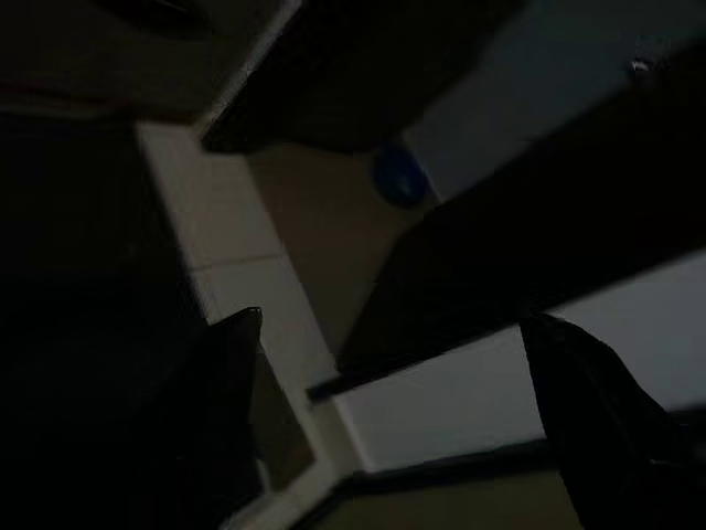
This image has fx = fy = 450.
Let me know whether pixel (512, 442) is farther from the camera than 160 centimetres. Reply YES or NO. NO.
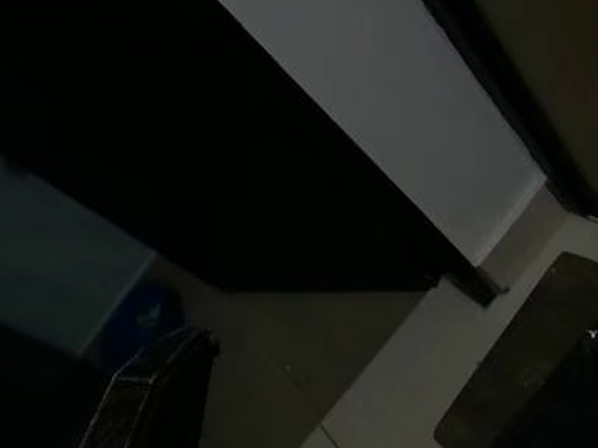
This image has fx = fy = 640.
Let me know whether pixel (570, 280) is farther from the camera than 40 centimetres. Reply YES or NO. YES.
